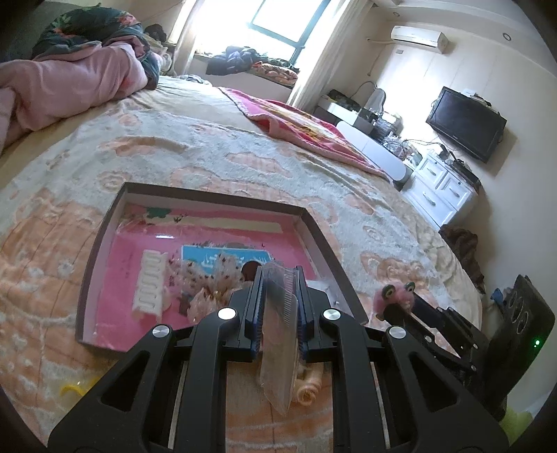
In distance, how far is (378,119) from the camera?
2.132m

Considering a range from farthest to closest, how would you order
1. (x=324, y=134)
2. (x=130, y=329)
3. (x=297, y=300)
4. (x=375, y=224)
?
(x=324, y=134) > (x=375, y=224) > (x=130, y=329) > (x=297, y=300)

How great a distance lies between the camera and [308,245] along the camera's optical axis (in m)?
0.347

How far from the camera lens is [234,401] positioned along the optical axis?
5.36 inches

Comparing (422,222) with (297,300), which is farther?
(422,222)

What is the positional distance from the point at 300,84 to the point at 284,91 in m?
0.238

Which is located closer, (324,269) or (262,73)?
(324,269)

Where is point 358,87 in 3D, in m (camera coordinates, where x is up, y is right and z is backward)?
(1.991, 1.189, -2.572)

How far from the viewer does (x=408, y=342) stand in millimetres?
57

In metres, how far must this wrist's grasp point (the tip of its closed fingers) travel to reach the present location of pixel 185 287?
0.106

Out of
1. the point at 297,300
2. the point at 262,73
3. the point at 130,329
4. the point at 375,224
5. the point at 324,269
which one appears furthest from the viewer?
the point at 262,73

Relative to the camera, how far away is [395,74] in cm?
193.4

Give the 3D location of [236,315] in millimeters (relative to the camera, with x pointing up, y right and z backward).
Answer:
(-36, -16, -76)

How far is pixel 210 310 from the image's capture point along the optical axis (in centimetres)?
17.2

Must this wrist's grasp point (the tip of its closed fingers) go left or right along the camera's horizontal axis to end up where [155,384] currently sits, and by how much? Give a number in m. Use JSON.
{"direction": "left", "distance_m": 0.035}

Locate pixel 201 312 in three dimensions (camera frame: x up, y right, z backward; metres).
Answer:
(-0.080, -0.067, -0.169)

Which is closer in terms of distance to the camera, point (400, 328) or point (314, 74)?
point (400, 328)

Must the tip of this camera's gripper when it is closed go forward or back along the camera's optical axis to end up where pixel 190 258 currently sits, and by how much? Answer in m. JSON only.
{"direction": "forward", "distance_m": 0.108}

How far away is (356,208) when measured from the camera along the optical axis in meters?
0.568

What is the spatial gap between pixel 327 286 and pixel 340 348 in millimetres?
233

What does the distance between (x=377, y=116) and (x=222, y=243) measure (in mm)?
2616

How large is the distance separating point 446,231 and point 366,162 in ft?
2.685

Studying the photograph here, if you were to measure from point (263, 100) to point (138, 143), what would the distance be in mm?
1234

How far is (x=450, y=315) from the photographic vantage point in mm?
154

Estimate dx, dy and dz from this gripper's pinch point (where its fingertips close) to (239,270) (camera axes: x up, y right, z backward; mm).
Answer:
(-16, -40, -87)

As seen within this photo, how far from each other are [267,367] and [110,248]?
0.220 metres

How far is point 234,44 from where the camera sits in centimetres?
214.1
